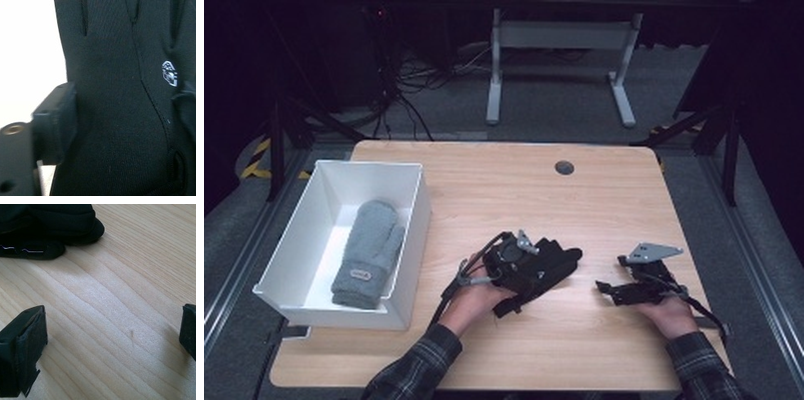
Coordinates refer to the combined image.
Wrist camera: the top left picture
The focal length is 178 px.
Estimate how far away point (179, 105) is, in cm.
10.3
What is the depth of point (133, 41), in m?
0.11
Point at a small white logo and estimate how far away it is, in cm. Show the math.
Pixel: (170, 73)
Edges: (163, 62), (176, 85)
Size in the image = √((176 − 163)² + (85 − 62)²) = 26 px
Real size ≈ 1.7 cm
Depth = focal length × real size ÷ size in the image = 178 × 1.7 ÷ 26 = 11.6 cm
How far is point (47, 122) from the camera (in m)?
0.07
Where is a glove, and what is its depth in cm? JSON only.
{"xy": [124, 101], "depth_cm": 10.4}
